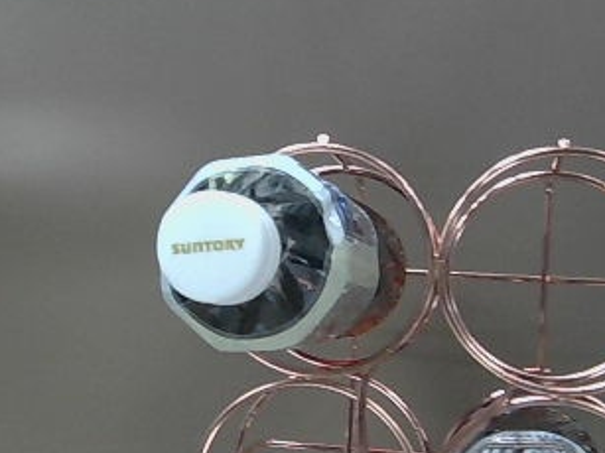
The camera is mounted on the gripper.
Quick one: depth of the surface at x=14, y=103, in centimeters? Tell me briefly.
Answer: It's about 54.8 cm away.
How far does the surface at x=52, y=109 lie from the point of view of this shot, in centimeters? Tell me briefly.
Answer: I'd estimate 54.4 cm.
The surface at x=52, y=109 from the surface at x=255, y=375, distance, in centimeters? Tell me briefly.
Answer: Just about 19.8 cm.
distance from camera to the surface at x=341, y=166, in centimeters? Tell me briefly.
Answer: Close to 49.9 cm.
Can you tell how far the surface at x=267, y=260 is from the camera, in centimeters? Tell me briefly.
Answer: Around 27.0 cm.
